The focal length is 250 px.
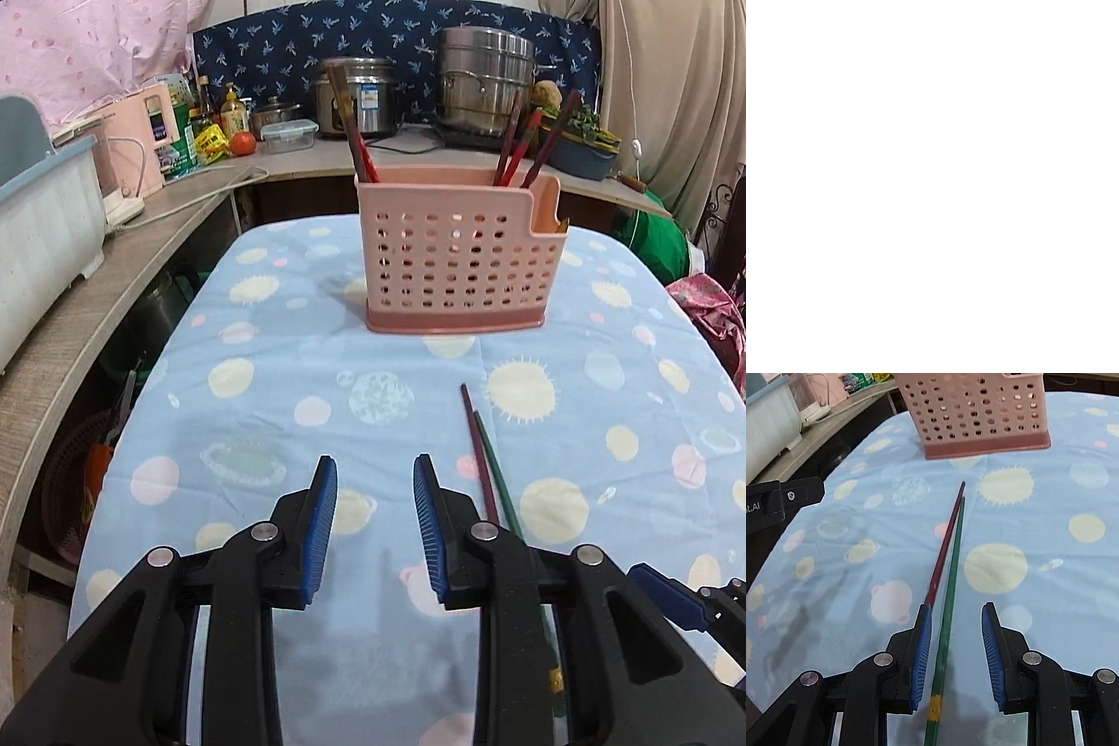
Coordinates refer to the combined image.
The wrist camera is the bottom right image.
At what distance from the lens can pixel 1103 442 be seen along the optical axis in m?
0.253

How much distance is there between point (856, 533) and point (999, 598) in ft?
0.631

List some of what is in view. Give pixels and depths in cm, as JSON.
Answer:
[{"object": "green chopstick", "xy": [951, 603], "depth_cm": 19.5}, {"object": "dark red chopstick", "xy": [944, 547], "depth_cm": 23.3}]

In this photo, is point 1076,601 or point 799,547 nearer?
point 1076,601

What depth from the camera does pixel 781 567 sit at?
0.314 metres

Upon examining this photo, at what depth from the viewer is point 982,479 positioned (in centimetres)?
27.7

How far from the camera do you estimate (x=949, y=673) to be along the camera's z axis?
16.1 cm

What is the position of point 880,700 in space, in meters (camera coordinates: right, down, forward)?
(-0.017, 0.042, 0.065)

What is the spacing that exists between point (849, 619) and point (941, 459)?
24.4 cm

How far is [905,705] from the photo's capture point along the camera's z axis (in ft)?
0.220

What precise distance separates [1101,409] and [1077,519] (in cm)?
32.4

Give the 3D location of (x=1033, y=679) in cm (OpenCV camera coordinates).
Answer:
(3.2, 3.9, 6.9)

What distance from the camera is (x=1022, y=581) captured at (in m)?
0.185

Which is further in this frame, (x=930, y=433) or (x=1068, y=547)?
(x=930, y=433)

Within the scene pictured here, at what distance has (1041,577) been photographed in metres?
0.181

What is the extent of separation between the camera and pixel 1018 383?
221mm

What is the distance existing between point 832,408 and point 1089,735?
36.40 inches
